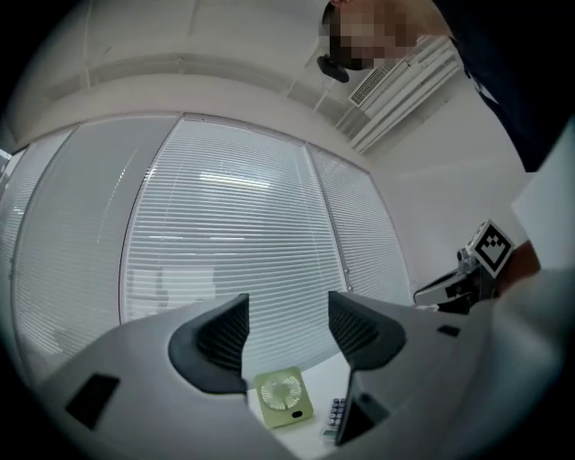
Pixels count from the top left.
Q: So how far away from us is point x=351, y=149 in this picture?
[A] 212.6 inches
[B] 397.3 inches
[C] 113.7 inches
[D] 60.8 inches
A: D
Q: Give me the direct distance from point x=241, y=252 to point x=190, y=164.
[A] 12.6 inches
[B] 7.6 inches
[C] 20.7 inches
[D] 4.6 inches
A: C
Q: Judging from the image, how far is point x=381, y=243 from point x=170, y=265?
[A] 220.9 inches
[B] 440.0 inches
[C] 110.9 inches
[D] 55.7 inches
A: D
Q: how far apart point x=351, y=149 and point x=269, y=248
[A] 69.2 inches
[B] 14.8 inches
[C] 32.1 inches
A: A
Q: What's the distance from my viewpoint to point x=190, y=164?
[A] 22.3 inches
[B] 14.7 inches
A: A
Q: Judging by depth only, is point x=170, y=265 nearer to the viewer than point x=269, y=248?
[A] No
[B] Yes
A: B
Q: Say how much deeper point x=381, y=243 sits than point x=356, y=269.
[A] 5.0 inches
[B] 10.3 inches
[C] 14.7 inches
[D] 7.2 inches
A: B
Q: Depth reading at point x=241, y=252?
[A] 21.2 inches
[B] 7.2 inches
[C] 12.3 inches
A: A
